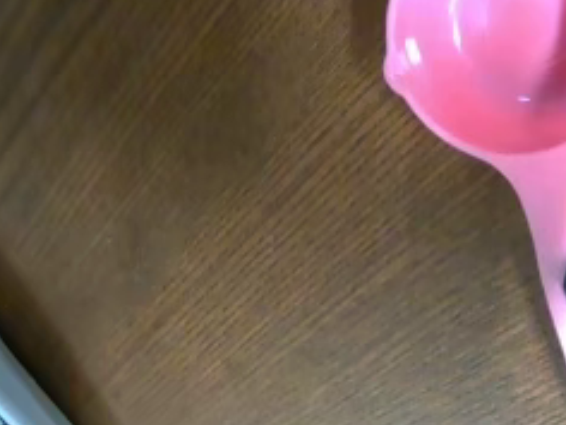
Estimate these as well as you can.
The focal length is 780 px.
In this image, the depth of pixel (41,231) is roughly 26.4 centimeters.
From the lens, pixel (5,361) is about 28.0 centimeters away.
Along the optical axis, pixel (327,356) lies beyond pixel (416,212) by 2.9 centimeters.
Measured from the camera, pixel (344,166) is 19.3 centimeters away.
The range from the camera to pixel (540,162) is 14.5 centimeters.
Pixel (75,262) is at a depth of 26.0 centimeters.
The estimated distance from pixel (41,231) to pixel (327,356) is 10.9 centimeters.
